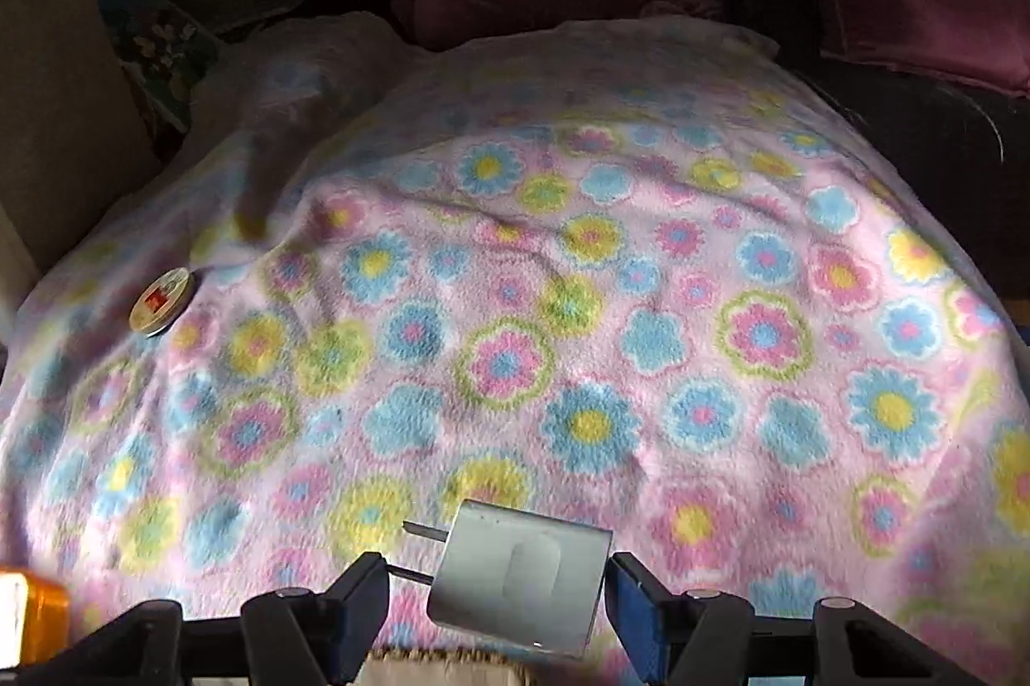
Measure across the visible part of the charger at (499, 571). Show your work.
Real span ≈ 2.8 cm
Opposite edges: (485, 636), (513, 509)
Apparent span = √((513 - 485)² + (636 - 509)²) = 130 px
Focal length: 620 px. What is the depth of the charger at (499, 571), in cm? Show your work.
Depth = focal length · real span / apparent span = 620 · 2.8 / 130 = 13.4 cm
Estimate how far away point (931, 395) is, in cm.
31.3
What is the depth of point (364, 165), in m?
0.57
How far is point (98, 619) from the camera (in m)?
0.32
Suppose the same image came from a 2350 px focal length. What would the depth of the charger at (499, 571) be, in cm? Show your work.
Depth = focal length · real span / apparent span = 2350 · 2.8 / 130 = 50.6 cm
